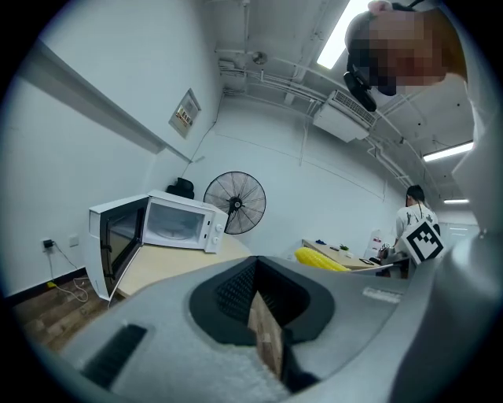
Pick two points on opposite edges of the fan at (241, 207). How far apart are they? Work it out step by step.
Actual size: about 74.3 cm
Edges: (220, 176), (254, 225)
Size in pixels = sqrt((254 - 220)^2 + (225 - 176)^2) = 60 px
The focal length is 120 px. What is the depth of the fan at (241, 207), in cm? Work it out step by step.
Distance from the camera = focal length * actual size / size in pixels = 120 * 74.3 / 60 = 148.6 cm
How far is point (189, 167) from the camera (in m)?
1.823
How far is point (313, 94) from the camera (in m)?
1.483
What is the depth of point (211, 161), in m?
1.905
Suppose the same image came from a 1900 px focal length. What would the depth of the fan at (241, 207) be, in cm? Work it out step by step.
Distance from the camera = focal length * actual size / size in pixels = 1900 * 74.3 / 60 = 2352.8 cm
